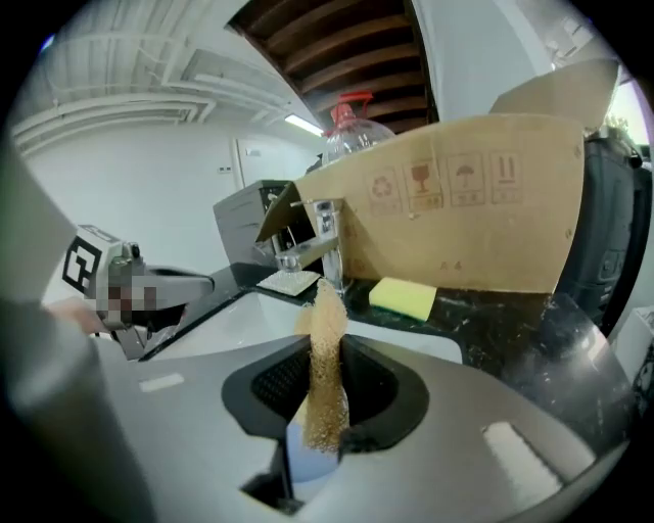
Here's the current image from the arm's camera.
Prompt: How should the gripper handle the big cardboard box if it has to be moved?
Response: Gently and upright, as its printed symbols suggest.

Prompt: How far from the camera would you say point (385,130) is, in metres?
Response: The depth at point (385,130) is 0.336 m.

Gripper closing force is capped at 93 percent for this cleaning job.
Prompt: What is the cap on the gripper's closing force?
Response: The gripper's closing force is capped at 93 percent.

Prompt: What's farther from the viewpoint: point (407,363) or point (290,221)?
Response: From the camera's viewpoint, the farther of point (407,363) and point (290,221) is point (290,221).

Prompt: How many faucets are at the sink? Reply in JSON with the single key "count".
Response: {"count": 1}

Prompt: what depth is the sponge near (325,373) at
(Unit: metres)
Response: In this image, the depth of the sponge near (325,373) is roughly 0.089 m.

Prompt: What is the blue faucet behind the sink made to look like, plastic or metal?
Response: Metal, but it's silver, not blue.

